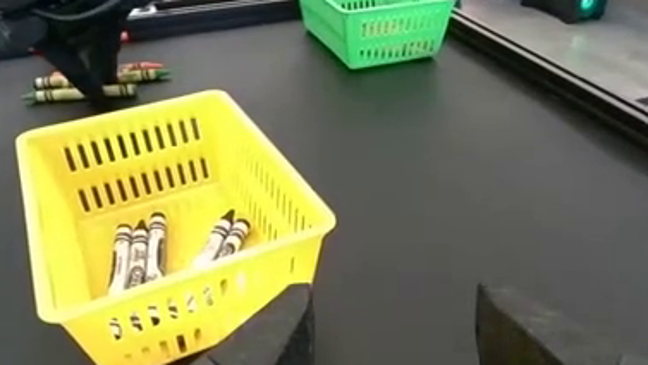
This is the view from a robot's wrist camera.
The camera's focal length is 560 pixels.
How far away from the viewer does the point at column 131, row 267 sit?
About 28.0 cm.

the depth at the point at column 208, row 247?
About 29.3 cm.

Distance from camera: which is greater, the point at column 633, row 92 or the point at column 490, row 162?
The point at column 633, row 92.

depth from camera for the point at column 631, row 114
About 39.2 cm.

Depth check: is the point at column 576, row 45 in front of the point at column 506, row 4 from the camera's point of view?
Yes.

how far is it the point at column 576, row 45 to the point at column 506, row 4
About 77.8 cm.

